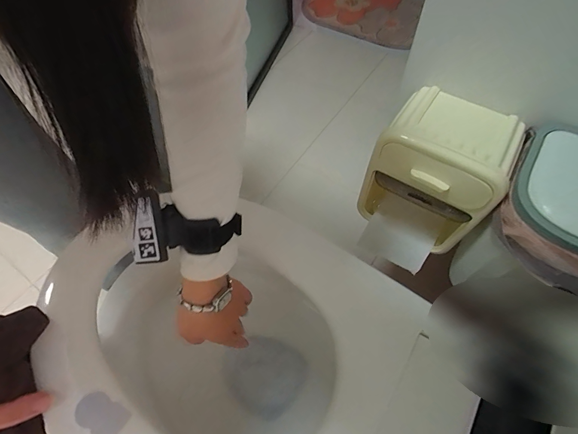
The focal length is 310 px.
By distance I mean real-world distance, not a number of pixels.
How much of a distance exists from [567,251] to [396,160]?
0.661ft

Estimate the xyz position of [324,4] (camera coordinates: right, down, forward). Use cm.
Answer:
(18.2, -107.5, 158.4)

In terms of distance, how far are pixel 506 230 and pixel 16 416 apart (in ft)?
1.73

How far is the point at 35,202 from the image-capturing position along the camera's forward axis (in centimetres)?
42.9

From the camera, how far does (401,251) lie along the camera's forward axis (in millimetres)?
522

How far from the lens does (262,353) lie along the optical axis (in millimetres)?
567

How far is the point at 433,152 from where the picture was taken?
1.215ft

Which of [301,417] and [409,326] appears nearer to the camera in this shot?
[409,326]

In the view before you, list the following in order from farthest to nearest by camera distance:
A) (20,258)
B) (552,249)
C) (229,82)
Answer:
(20,258)
(552,249)
(229,82)

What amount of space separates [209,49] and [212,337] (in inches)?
12.17

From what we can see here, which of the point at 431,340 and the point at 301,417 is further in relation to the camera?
the point at 301,417

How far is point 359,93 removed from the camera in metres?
1.39

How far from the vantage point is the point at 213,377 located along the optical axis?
21.09 inches

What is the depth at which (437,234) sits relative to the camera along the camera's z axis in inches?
19.74

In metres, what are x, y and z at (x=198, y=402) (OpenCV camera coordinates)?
(-0.146, 0.300, 0.505)

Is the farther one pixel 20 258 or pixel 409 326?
pixel 20 258

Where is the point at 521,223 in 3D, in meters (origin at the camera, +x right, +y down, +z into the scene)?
(0.254, 0.007, 0.341)

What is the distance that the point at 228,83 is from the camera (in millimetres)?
235

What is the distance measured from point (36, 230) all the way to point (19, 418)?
24.9cm

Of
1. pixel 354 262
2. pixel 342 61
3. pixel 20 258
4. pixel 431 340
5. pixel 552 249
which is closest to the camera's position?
pixel 552 249

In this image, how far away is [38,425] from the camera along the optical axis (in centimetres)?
29.5

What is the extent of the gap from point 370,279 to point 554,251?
0.651ft

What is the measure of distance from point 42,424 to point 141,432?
89 millimetres
